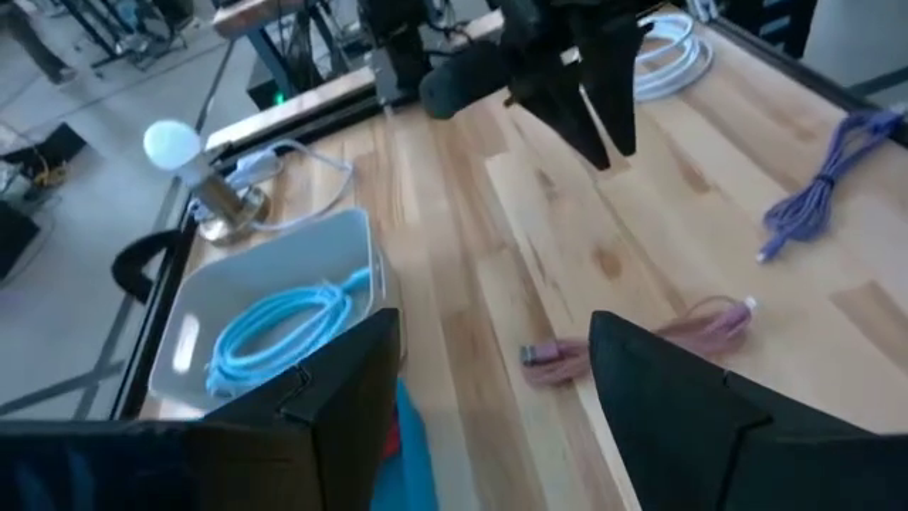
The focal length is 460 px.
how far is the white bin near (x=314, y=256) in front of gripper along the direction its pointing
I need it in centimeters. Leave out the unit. 33.7
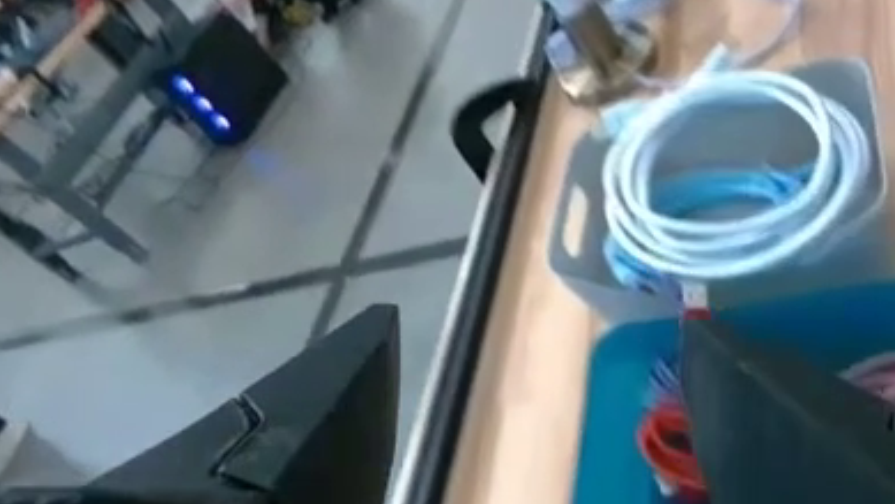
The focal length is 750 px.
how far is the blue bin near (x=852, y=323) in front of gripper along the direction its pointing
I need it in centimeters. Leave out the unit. 24.3
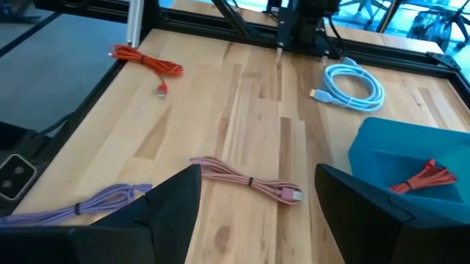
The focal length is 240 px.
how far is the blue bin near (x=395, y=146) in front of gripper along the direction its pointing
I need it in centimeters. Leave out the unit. 25.1
